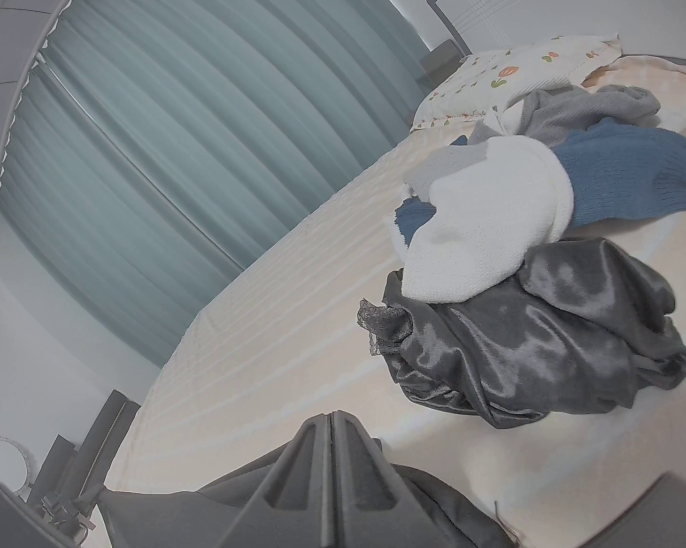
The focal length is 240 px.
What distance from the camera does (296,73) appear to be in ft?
3.434

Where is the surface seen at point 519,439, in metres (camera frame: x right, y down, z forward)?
(0.114, 0.101, 0.114)

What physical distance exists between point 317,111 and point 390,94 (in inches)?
16.59

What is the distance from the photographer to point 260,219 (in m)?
1.410

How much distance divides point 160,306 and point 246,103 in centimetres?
158.2

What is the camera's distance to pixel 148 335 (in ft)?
5.704

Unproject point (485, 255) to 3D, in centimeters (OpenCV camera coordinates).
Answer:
(10.1, -1.4, 16.0)

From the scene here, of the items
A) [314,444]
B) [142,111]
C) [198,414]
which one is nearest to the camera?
[314,444]

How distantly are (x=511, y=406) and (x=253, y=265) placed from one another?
115.3cm

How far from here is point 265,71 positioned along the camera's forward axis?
101.0 centimetres

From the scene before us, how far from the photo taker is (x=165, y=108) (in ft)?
3.266

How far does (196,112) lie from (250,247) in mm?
864

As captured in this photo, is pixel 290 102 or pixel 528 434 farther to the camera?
pixel 290 102

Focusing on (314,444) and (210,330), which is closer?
(314,444)

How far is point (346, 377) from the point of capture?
0.252 metres

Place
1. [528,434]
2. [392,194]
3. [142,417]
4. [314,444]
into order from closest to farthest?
1. [314,444]
2. [528,434]
3. [392,194]
4. [142,417]

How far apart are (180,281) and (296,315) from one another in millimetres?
1532

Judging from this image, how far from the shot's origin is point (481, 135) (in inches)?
10.21

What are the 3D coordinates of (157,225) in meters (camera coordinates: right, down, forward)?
(-1.195, -0.334, 1.307)

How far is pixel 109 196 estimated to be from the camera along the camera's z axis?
1.145 metres

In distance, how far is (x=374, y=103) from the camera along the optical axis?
119.3cm

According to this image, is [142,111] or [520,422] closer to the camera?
[520,422]

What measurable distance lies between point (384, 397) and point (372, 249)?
273 millimetres
